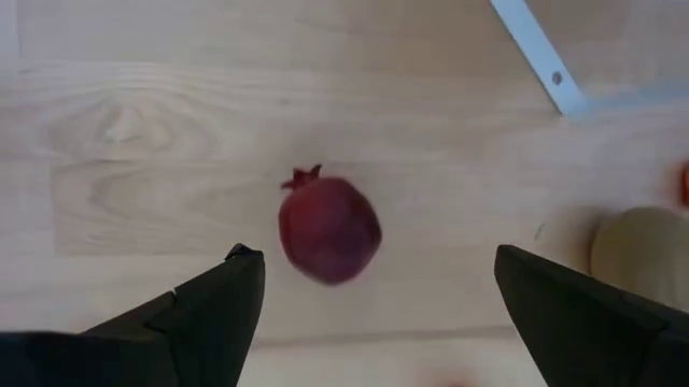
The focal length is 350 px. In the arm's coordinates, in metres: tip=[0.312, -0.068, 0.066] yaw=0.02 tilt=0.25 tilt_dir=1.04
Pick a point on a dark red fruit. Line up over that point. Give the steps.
Dark red fruit: at (329, 229)
Where the gripper would land: (358, 228)
Gap right in the image ≈ -0.012 m
Gap up in the image ≈ 0.000 m
Image right, in the arm's axes = (cos(yaw), sin(yaw)) = (cos(0.02), sin(0.02)) = (1.000, 0.020)
Image up, in the arm's axes = (-sin(yaw), cos(yaw)) = (-0.020, 1.000)
Move = gap right × image right + gap up × image up = -0.012 × (1.000, 0.020) + 0.000 × (-0.020, 1.000) = (-0.012, 0.000) m
Goal = tip + move = (0.312, -0.068) + (-0.012, 0.000) = (0.300, -0.068) m
Distance to move = √((-0.012)² + 0.000²) = 0.012 m
Lined up before the move (within 0.02 m)? 0.012 < 0.02, so yes
